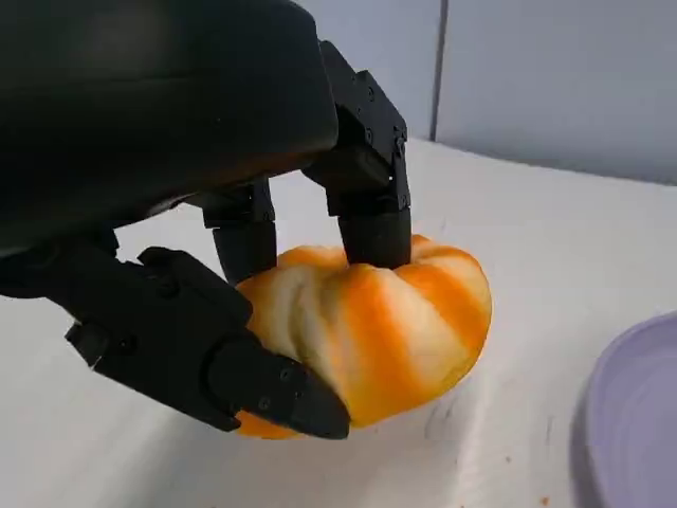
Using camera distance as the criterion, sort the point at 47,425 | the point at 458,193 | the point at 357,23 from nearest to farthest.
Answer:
the point at 47,425, the point at 458,193, the point at 357,23

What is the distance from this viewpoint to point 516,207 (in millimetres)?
362

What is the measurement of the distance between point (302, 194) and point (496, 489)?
28.9 cm

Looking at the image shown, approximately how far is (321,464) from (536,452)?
0.319 ft

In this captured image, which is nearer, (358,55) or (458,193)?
(458,193)

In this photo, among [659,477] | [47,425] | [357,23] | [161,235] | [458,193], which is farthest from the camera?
[357,23]

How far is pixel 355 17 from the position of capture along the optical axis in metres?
0.435

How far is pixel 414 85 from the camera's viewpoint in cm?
45.2

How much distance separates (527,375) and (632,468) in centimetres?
5.9

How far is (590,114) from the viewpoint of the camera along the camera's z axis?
1.297ft

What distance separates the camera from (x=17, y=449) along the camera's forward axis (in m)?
0.192

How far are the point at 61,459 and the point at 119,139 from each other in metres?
0.198

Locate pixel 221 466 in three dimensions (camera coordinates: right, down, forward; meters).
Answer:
(-0.054, 0.094, 0.184)

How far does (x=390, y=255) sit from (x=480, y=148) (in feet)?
1.181

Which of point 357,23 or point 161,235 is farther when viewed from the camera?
point 357,23

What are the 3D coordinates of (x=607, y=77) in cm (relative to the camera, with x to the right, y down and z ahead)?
(23.8, -16.1, 37.2)

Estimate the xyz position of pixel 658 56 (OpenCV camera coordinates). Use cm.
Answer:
(26.6, -16.9, 34.8)

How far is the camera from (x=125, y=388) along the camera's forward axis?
0.218 m

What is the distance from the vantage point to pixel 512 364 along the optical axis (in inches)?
8.91

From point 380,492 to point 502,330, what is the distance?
121 millimetres

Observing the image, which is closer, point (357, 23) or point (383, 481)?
point (383, 481)

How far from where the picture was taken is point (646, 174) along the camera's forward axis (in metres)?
0.407

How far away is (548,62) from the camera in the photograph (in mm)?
383
